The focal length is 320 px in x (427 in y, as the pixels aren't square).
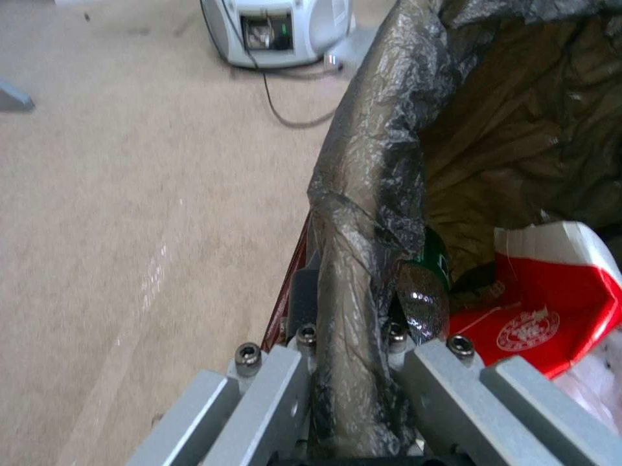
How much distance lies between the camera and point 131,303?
1.915ft

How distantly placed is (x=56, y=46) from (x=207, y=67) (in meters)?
0.741

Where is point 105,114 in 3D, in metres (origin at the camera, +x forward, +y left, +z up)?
(0.961, 0.628, 0.280)

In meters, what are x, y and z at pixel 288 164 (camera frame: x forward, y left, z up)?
(0.770, 0.050, 0.131)

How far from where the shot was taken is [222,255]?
0.631 m

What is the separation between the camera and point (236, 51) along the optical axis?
103.1 centimetres

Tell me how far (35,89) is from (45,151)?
1.142ft

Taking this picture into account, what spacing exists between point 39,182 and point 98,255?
1.039 ft

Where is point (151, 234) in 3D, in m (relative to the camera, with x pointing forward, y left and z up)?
(0.675, 0.339, 0.002)

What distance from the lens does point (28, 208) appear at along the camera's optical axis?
2.448ft

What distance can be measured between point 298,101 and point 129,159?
1.565 feet

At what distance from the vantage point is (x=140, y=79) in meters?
1.075

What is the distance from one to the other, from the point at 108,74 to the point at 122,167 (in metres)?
0.488

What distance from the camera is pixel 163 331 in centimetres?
54.9

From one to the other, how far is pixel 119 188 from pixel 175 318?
1.187 feet

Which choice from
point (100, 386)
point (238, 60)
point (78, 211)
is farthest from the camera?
point (238, 60)

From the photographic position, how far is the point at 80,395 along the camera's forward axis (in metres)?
0.495

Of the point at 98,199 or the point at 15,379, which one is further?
the point at 98,199

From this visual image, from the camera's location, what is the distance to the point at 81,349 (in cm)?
53.9

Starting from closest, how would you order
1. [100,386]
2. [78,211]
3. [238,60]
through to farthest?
[100,386]
[78,211]
[238,60]

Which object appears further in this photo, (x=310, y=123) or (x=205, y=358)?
(x=310, y=123)

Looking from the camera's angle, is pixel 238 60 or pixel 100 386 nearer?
pixel 100 386

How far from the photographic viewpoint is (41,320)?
22.62 inches
